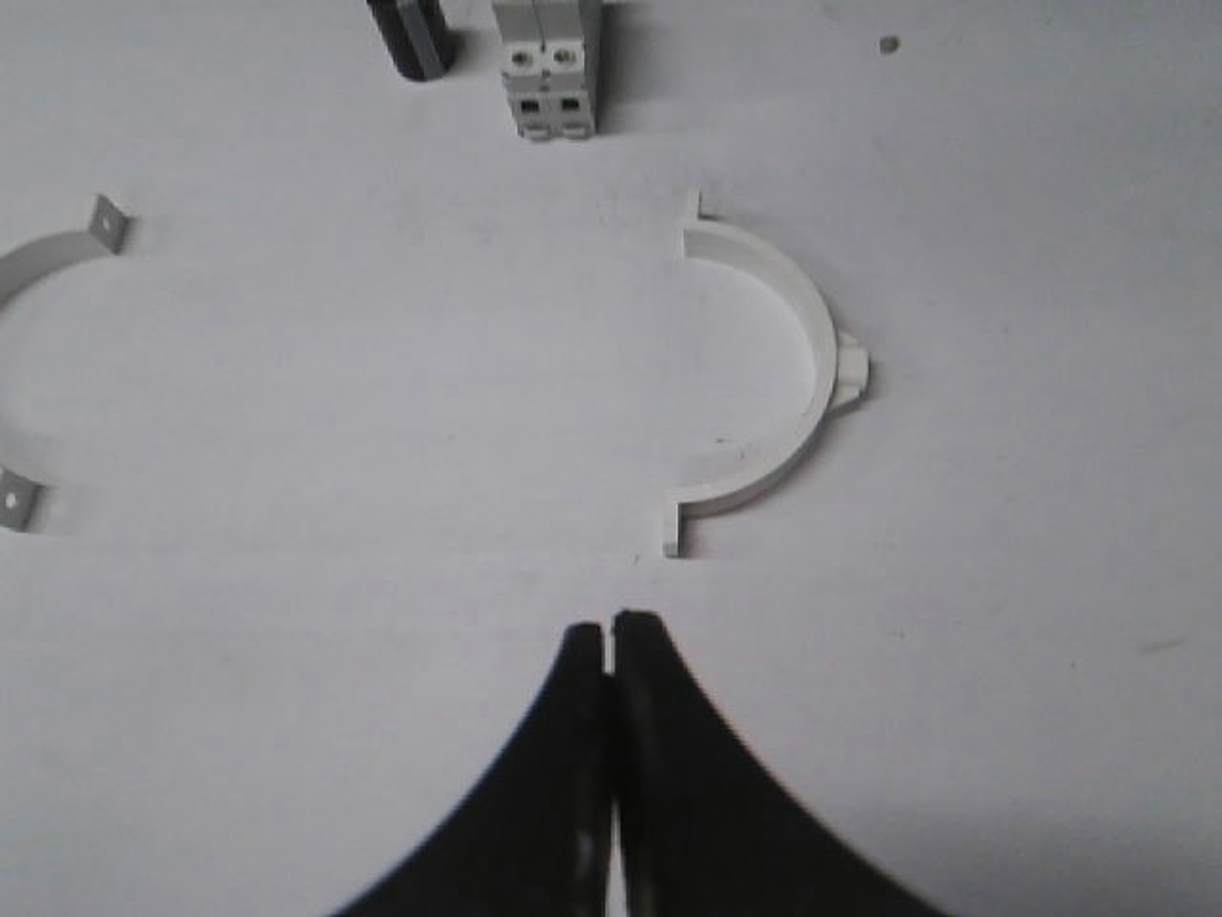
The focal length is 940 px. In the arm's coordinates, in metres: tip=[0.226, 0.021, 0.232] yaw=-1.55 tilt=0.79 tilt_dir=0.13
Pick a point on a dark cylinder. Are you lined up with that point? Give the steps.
Dark cylinder: at (422, 42)
Going straight down, the gripper lands at: (698, 805)
Offset right in the picture ≈ -0.105 m
Offset up in the picture ≈ 0.320 m
Picture right, in the arm's axes = (cos(yaw), sin(yaw)) = (cos(-1.55), sin(-1.55)) = (0.021, -1.000)
Picture up, in the arm's axes = (-sin(yaw), cos(yaw)) = (1.000, 0.021)
Move = offset right × picture right + offset up × picture up = -0.105 × (0.021, -1.000) + 0.320 × (1.000, 0.021) = (0.318, 0.112) m
New position = tip + move = (0.226, 0.021) + (0.318, 0.112) = (0.544, 0.133) m
Length of the move = √(0.318² + 0.112²) = 0.337 m
Lined up (within 0.02 m)? 0.337 ≥ 0.02, so no
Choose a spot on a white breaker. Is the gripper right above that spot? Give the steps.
White breaker: at (548, 65)
Going straight down, the gripper lands at: (698, 805)
Offset right in the picture ≈ -0.044 m
Offset up in the picture ≈ 0.283 m
Picture right, in the arm's axes = (cos(yaw), sin(yaw)) = (cos(-1.55), sin(-1.55)) = (0.021, -1.000)
Picture up, in the arm's axes = (-sin(yaw), cos(yaw)) = (1.000, 0.021)
Move = offset right × picture right + offset up × picture up = -0.044 × (0.021, -1.000) + 0.283 × (1.000, 0.021) = (0.282, 0.050) m
New position = tip + move = (0.226, 0.021) + (0.282, 0.050) = (0.508, 0.071) m
Length of the move = √(0.282² + 0.050²) = 0.286 m
Lined up (within 0.02 m)? 0.286 ≥ 0.02, so no
